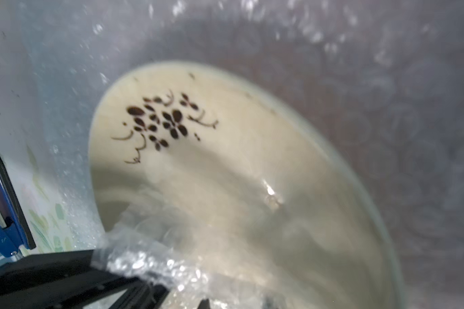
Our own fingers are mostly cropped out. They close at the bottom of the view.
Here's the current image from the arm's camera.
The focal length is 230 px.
Operator: What offset, measured in the gripper's frame, separates the fingertips from the cream-yellow dinner plate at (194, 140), in millimetres?
Robot: Left: 14 millimetres / up: 57 millimetres / forward: 27 millimetres.
